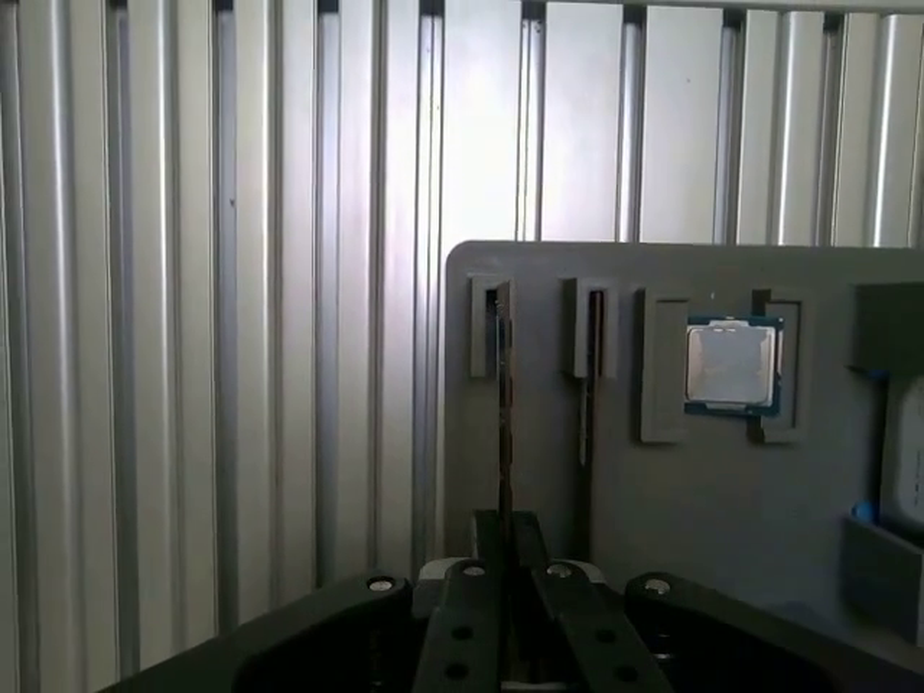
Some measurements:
1. What depth would a depth sensor at the camera report for the processor chip seen at (732, 352)?
a. 43.3 centimetres b. 21.1 centimetres c. 5.0 centimetres d. 10.3 centimetres
b
2. Do you know how wide the processor chip seen at (732, 352) is?
a. 2.3 centimetres b. 3.4 centimetres
b
